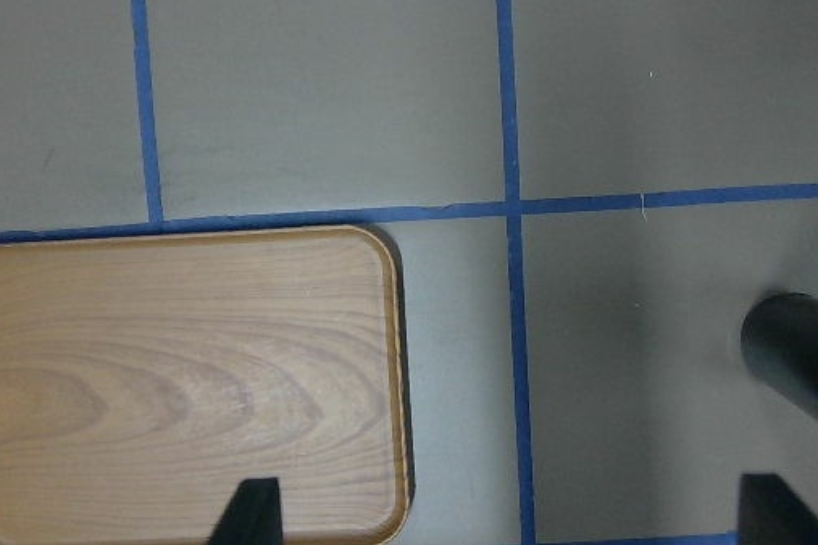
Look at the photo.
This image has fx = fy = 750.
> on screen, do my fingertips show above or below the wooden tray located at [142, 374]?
below
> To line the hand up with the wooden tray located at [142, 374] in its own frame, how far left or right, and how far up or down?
8.8 in left / 3.3 in down
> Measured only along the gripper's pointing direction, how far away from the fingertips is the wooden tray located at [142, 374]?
13.7 in
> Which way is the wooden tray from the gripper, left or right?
left
